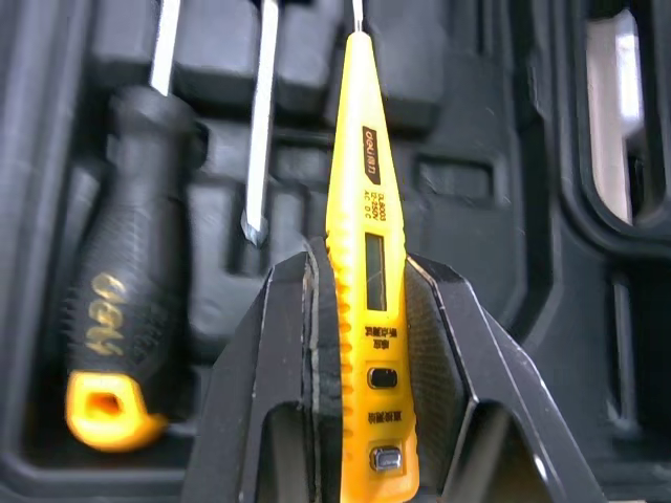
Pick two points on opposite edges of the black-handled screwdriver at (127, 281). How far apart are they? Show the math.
Real span ≈ 9.2 cm
Opposite edges: (119, 451), (138, 87)
Span in pixels = √((138 - 119)² + (451 - 87)²) = 364 px
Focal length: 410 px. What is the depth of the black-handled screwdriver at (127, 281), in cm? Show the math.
Depth = focal length · real span / span in pixels = 410 · 9.2 / 364 = 10.4 cm
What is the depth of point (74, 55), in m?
0.113
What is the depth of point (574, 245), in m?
0.125
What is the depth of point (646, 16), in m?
0.137
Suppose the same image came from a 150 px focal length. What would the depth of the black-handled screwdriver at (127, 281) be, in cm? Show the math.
Depth = focal length · real span / span in pixels = 150 · 9.2 / 364 = 3.8 cm
